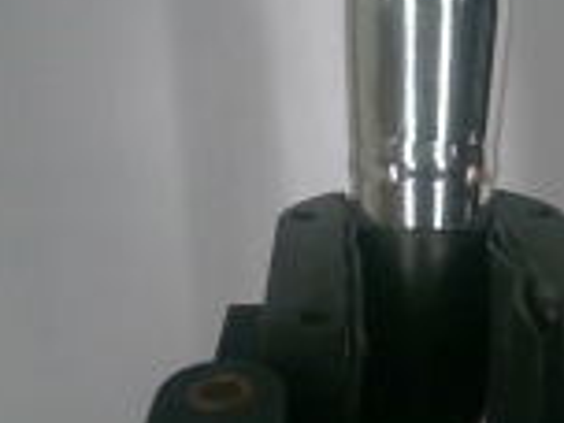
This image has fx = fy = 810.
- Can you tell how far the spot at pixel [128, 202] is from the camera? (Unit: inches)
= 8.0
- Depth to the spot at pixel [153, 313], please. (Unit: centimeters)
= 20.0
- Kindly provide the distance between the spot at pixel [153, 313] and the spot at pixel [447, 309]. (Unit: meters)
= 0.122
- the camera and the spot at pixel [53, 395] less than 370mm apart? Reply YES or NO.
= YES
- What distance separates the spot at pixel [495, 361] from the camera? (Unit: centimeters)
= 8.7
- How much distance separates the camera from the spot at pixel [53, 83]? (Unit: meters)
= 0.210
